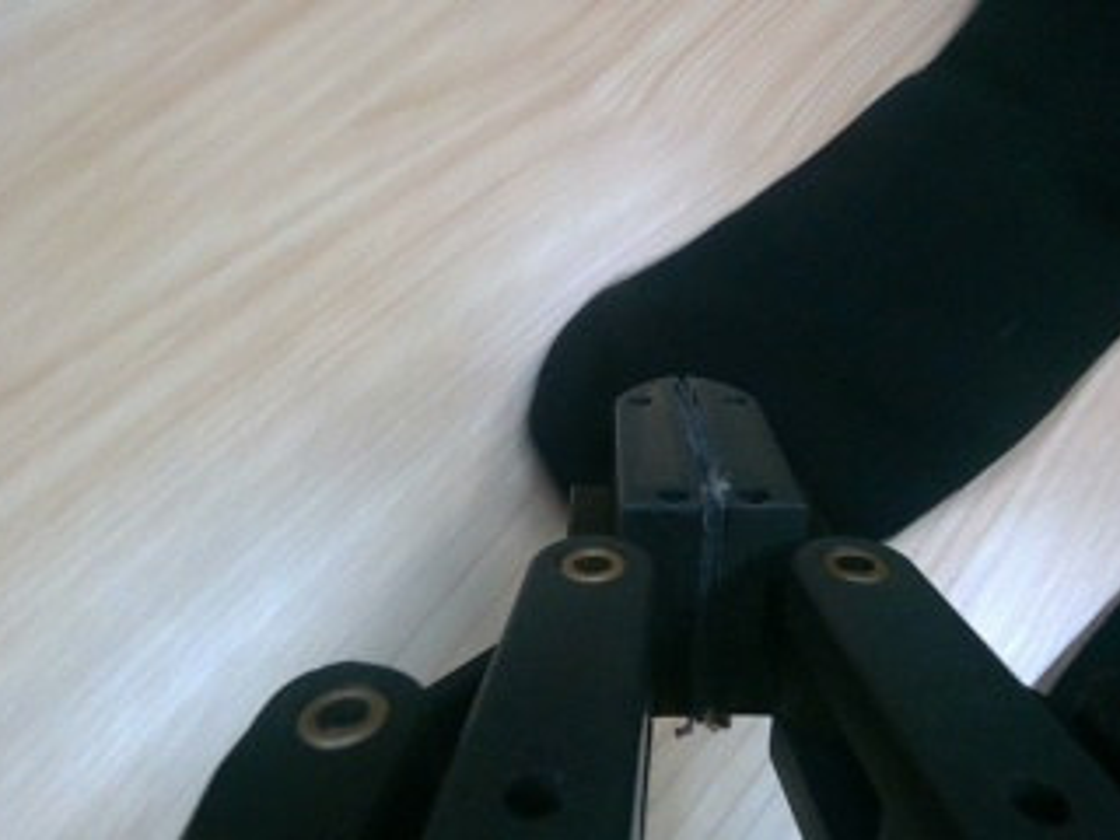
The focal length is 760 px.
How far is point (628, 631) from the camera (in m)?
0.066
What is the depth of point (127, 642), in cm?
14.0
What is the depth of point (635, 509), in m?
0.083
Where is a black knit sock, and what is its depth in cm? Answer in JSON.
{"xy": [904, 299], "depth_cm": 17.3}
